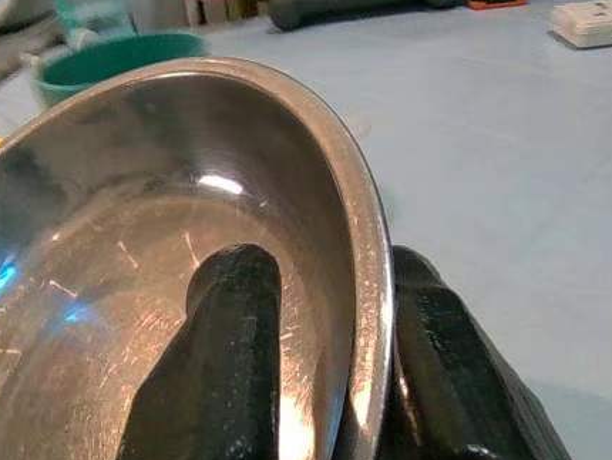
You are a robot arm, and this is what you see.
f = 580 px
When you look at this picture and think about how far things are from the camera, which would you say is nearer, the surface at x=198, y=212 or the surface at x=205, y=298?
The surface at x=205, y=298

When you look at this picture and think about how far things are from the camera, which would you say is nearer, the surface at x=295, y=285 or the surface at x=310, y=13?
The surface at x=295, y=285

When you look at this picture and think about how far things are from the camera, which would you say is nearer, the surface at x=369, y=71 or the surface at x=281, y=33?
The surface at x=369, y=71

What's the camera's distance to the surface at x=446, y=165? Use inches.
About 12.4 inches

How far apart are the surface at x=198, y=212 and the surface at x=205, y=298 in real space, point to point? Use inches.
About 3.2 inches

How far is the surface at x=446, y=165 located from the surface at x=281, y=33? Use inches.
About 13.0 inches

